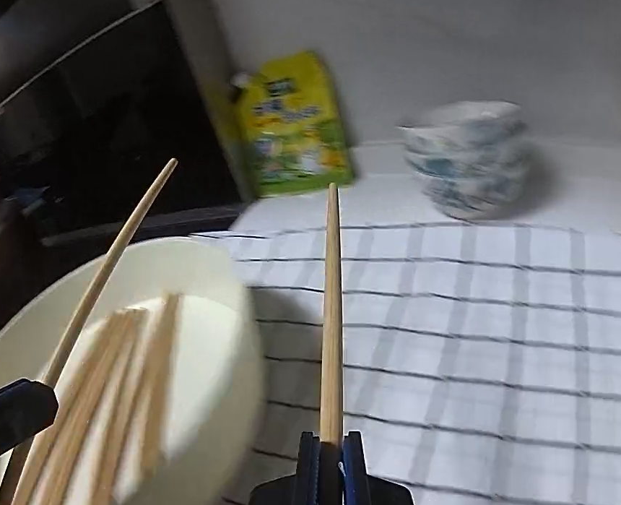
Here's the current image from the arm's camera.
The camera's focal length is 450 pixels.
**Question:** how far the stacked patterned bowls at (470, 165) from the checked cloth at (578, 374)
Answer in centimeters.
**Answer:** The distance is about 20.1 cm.

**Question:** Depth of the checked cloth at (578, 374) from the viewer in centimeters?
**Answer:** About 24.4 cm.

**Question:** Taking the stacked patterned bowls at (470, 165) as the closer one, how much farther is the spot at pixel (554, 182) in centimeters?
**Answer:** Estimated 8.0 cm.

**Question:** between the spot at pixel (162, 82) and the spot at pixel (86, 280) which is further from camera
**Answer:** I'd go with the spot at pixel (162, 82).

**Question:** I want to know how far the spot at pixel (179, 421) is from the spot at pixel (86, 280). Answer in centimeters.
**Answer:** It's about 20.2 cm.

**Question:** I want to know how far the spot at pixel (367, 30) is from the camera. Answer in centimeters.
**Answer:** It's about 46.9 cm away.

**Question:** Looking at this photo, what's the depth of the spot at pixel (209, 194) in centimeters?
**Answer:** Roughly 59.1 cm.

